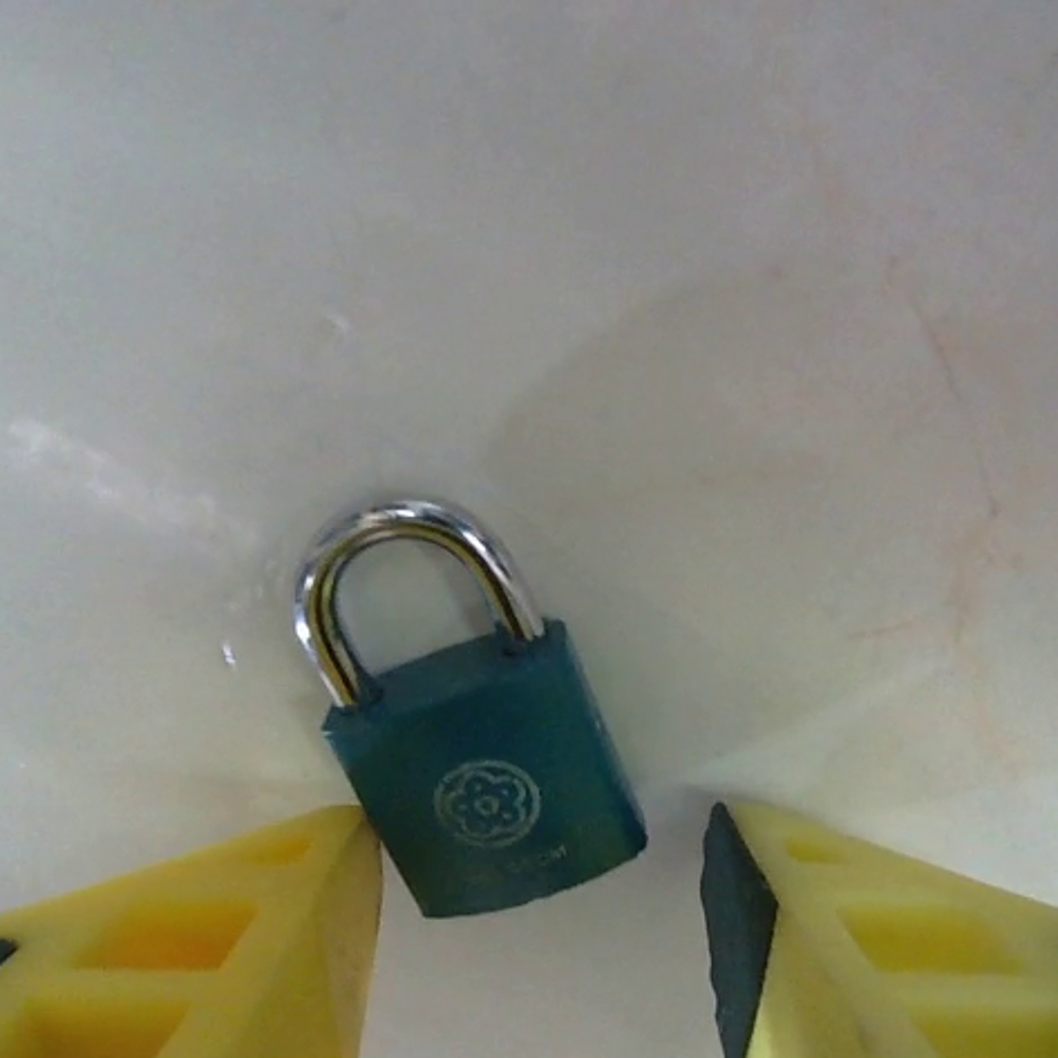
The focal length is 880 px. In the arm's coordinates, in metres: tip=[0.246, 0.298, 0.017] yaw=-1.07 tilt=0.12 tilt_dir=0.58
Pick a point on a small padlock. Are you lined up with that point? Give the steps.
Small padlock: pixel (484, 783)
Where the gripper would land: (547, 851)
Offset right in the picture: about -0.006 m
Offset up in the picture: about 0.011 m
Picture right, in the arm's axes = (cos(yaw), sin(yaw)) = (cos(-1.07), sin(-1.07)) = (0.480, -0.877)
Picture up, in the arm's axes = (-sin(yaw), cos(yaw)) = (0.877, 0.480)
Move = offset right * picture right + offset up * picture up = -0.006 * (0.480, -0.877) + 0.011 * (0.877, 0.480) = (0.007, 0.011) m
Goal = tip + move = (0.246, 0.298) + (0.007, 0.011) = (0.253, 0.309) m
Length of the move = sqrt(0.007^2 + 0.011^2) = 0.013 m
Lined up (within 0.02 m)? 0.013 < 0.02, so yes
